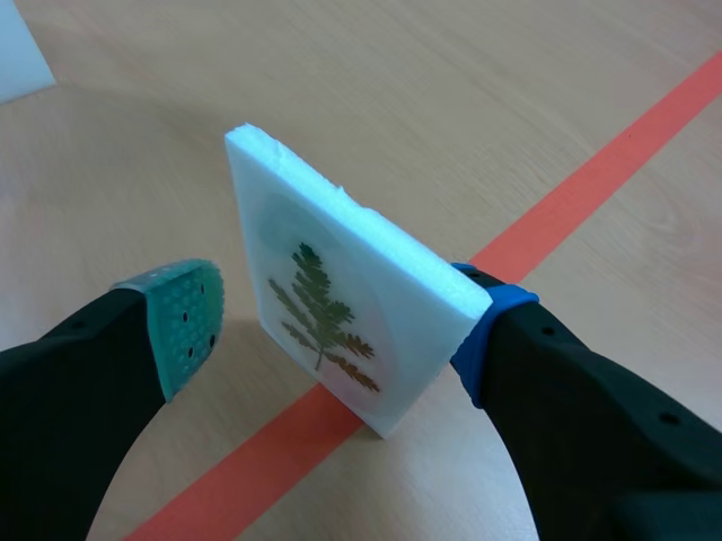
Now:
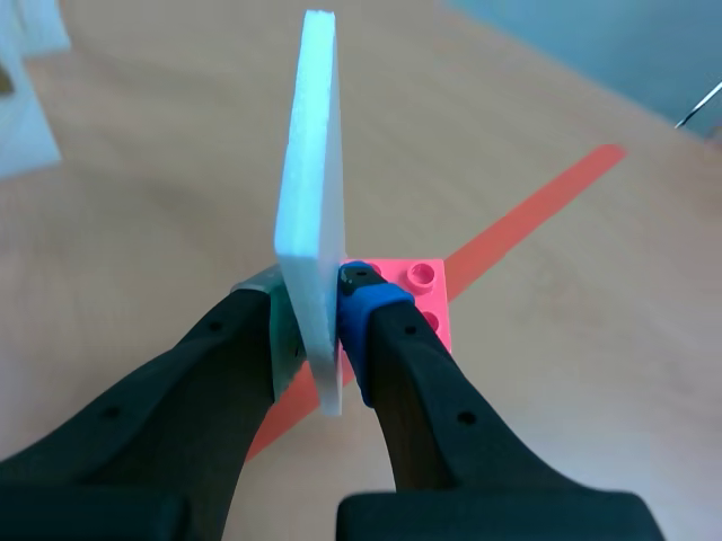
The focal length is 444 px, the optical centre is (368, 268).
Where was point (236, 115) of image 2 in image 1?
[266, 19]
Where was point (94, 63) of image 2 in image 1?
out of view
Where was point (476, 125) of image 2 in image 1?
[564, 24]
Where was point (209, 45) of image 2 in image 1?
out of view
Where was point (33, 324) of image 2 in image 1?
[38, 291]
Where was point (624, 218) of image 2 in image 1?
out of view
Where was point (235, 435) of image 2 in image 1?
on the gripper
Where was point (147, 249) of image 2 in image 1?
[169, 193]
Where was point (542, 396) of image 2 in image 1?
[678, 375]
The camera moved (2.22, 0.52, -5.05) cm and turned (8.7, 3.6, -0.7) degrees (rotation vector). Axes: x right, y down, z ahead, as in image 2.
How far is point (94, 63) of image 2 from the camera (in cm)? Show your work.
In image 1: out of view, so can't triangulate
Estimated depth ≈ 34.3 cm
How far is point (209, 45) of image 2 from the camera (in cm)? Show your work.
In image 1: out of view, so can't triangulate
Estimated depth ≈ 38.9 cm
